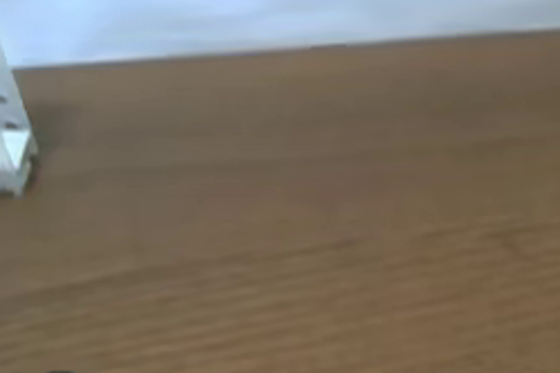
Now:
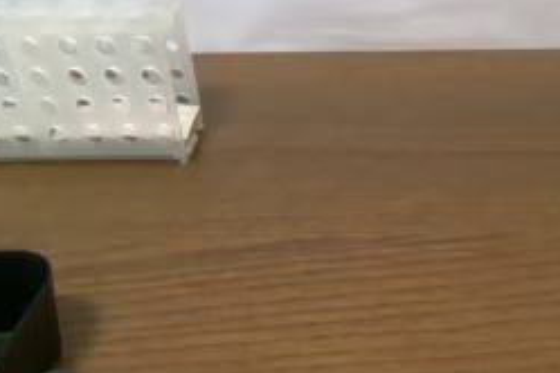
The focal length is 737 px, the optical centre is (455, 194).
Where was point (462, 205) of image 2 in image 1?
[314, 214]
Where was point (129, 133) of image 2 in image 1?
out of view
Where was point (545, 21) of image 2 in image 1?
[390, 12]
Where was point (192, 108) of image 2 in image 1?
[21, 135]
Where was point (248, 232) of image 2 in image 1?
[93, 264]
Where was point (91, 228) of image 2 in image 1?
out of view
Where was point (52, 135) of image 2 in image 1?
out of view
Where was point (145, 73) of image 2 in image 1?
out of view
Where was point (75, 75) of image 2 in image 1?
out of view
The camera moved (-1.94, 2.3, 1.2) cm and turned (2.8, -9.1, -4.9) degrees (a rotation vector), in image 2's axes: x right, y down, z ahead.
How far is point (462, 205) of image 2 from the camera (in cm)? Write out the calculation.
In image 1: (314, 214)
Lens distortion: small
With the camera's turn undone = (314, 214) rotated by (-2.8, 9.1, 4.9) degrees = (430, 242)
Parallax in y = 242 - 205 = 37 px
Pixels from centre = 242 - 194 = 48 px
Depth = (focal length × move down - pixels from centre × move ahead) / parallax = (737 × 2.3 - 48 × 1.2) / 37 = (1695.1 - 57.6) / 37 = 1637.5 / 37 = 44.3 cm
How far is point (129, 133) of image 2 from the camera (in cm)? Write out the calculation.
In image 1: out of view, so can't triangulate
Estimated depth ≈ 45.6 cm
